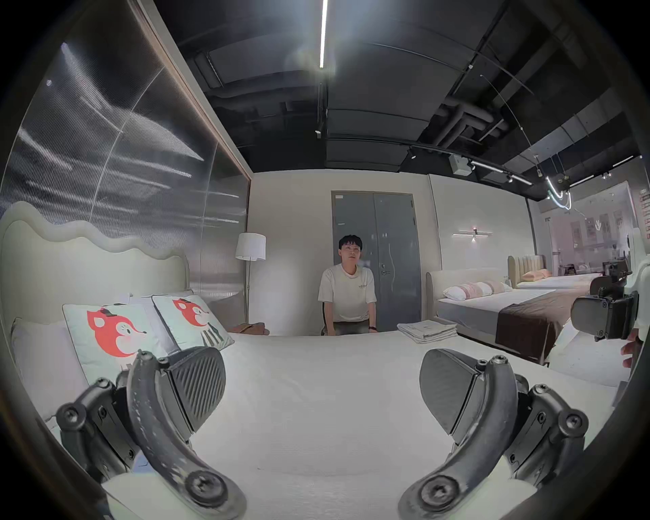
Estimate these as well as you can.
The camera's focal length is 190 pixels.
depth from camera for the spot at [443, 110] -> 2.18 m.
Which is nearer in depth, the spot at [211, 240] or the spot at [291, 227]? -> The spot at [211, 240].
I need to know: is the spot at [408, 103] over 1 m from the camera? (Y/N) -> Y.
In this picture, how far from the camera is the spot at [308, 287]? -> 2.79 m.
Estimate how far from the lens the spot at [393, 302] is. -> 2.85 m.
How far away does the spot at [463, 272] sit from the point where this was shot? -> 2.74 m.
